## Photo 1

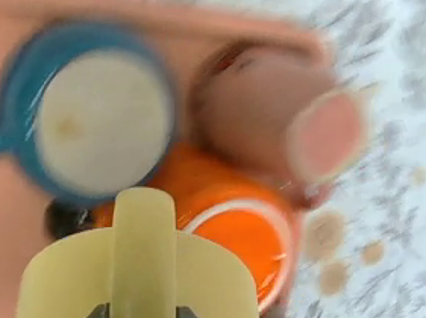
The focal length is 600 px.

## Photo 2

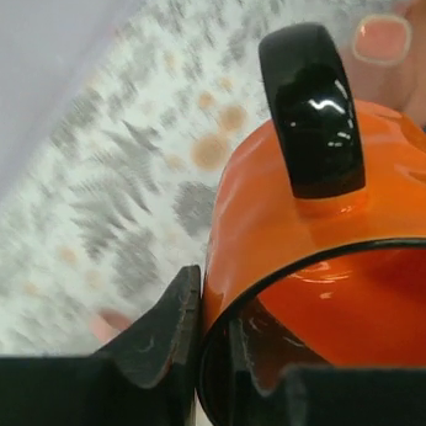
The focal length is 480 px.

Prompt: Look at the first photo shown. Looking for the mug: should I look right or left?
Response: Left.

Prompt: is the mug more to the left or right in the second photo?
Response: Right.

